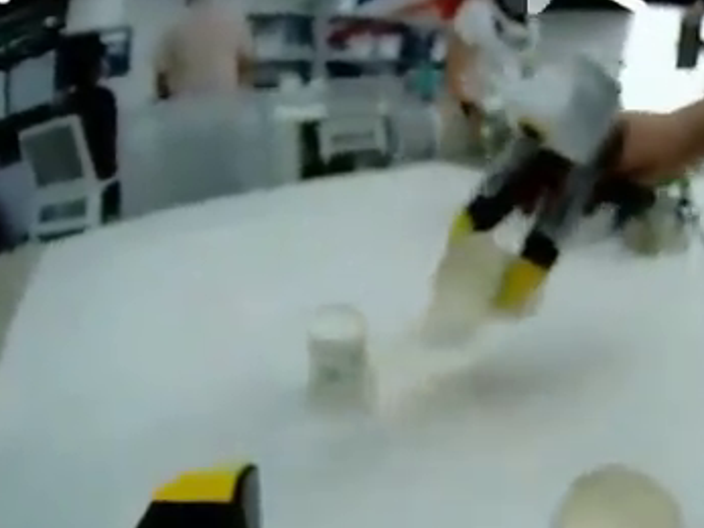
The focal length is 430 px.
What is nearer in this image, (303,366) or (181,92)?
(303,366)

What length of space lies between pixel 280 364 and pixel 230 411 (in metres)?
0.085

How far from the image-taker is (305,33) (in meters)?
4.708

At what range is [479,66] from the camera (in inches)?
55.31

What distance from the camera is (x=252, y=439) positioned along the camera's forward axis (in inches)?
14.49

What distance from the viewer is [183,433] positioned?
376 mm

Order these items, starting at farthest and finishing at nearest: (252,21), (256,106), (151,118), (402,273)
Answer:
(252,21)
(256,106)
(151,118)
(402,273)

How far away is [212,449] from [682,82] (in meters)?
5.525

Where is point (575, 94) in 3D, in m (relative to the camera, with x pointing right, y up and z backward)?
(0.136, 0.113, -0.236)

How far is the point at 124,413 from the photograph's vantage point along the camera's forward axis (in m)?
0.399

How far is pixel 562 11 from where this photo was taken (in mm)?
4822

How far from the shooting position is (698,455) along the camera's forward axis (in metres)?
0.272

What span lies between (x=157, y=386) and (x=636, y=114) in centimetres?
53.1

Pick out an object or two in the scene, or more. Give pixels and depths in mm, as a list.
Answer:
- light shirt (209, 39): 2084 mm

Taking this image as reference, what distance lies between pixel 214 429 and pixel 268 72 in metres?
5.033

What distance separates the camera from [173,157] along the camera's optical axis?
1.034m

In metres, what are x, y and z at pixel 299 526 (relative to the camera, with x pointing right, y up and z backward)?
(-0.053, -0.193, -0.284)

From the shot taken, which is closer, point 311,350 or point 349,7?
point 311,350
